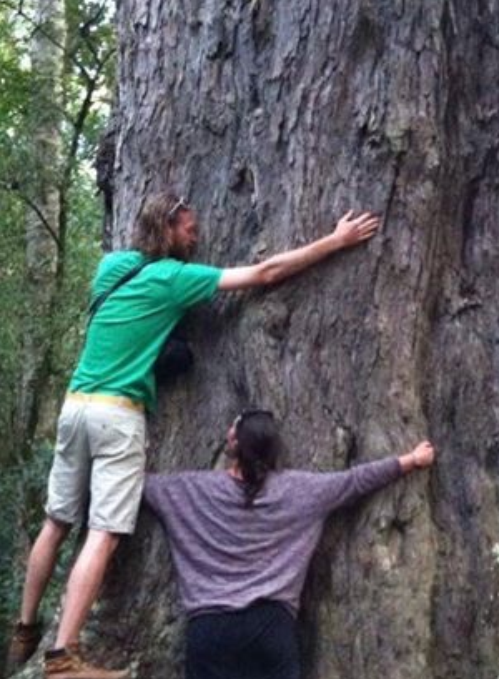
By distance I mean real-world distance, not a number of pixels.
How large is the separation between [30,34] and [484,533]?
824 cm

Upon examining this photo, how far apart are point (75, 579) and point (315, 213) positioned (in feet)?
5.85

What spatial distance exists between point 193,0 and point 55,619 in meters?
2.83

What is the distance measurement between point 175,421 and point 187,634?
898mm

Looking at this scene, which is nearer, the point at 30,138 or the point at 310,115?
the point at 310,115

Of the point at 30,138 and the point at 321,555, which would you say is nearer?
the point at 321,555

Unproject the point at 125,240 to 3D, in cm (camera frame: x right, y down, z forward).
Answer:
(-57, -46, 487)

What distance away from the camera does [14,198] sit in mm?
10324

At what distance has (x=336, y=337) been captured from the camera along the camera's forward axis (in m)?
4.29

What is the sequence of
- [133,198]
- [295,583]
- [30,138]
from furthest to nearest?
[30,138] → [133,198] → [295,583]

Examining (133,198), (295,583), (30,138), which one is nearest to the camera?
(295,583)

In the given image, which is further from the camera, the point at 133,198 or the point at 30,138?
the point at 30,138

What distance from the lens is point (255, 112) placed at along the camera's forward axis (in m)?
4.57

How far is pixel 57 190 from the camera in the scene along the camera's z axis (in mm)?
10081

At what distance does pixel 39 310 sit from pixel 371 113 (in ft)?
18.6

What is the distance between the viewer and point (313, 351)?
4289 millimetres

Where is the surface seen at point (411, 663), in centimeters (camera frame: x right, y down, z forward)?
(62, 125, 395)

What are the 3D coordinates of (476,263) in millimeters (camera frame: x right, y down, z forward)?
(1017, -339, 4603)

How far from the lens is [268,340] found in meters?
4.33

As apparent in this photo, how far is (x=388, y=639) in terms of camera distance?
13.0 feet

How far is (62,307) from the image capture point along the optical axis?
9.44 meters

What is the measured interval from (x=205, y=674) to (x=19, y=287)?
267 inches

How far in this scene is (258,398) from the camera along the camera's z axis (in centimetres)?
430
